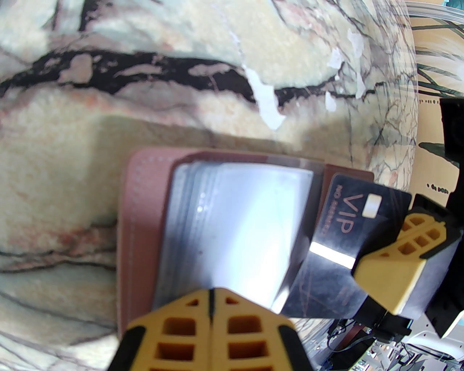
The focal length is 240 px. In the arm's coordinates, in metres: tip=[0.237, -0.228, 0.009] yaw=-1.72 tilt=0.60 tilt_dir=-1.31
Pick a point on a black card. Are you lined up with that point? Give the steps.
Black card: at (363, 214)
Where the gripper would land, going straight down: (192, 283)
Offset right in the picture: about 0.070 m
Offset up in the picture: about 0.028 m
Picture right, in the arm's axes = (cos(yaw), sin(yaw)) = (cos(-1.72), sin(-1.72)) = (-0.149, -0.989)
Picture up, in the arm's axes = (-sin(yaw), cos(yaw)) = (0.989, -0.149)
Move = offset right * picture right + offset up * picture up = 0.070 * (-0.149, -0.989) + 0.028 * (0.989, -0.149) = (0.017, -0.073) m
Goal = tip + move = (0.237, -0.228) + (0.017, -0.073) = (0.254, -0.301) m
Length of the move = sqrt(0.017^2 + (-0.073)^2) = 0.075 m
Lined up (within 0.02 m)? 0.075 >= 0.02, so no
